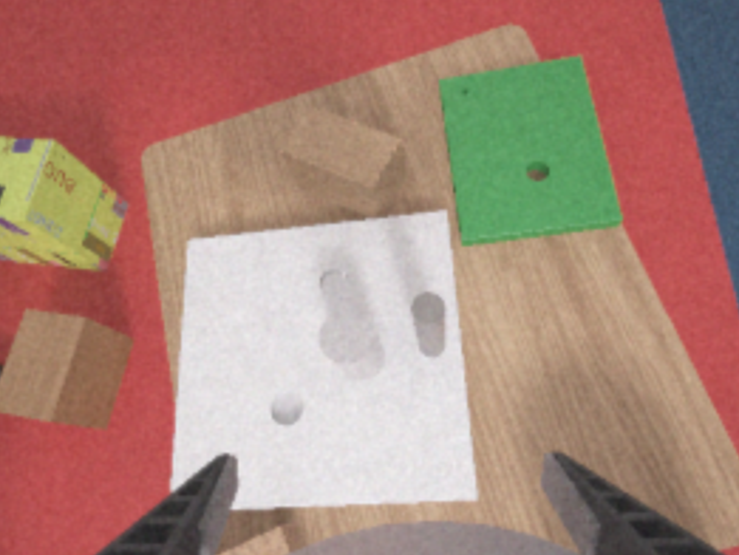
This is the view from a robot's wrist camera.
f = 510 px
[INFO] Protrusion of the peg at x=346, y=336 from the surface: 46 mm
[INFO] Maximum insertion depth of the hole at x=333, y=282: 6 mm
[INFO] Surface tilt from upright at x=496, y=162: 90 deg
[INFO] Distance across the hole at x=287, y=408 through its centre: 20 mm
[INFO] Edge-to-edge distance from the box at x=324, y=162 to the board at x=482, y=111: 29 mm
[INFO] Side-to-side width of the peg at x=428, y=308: 16 mm
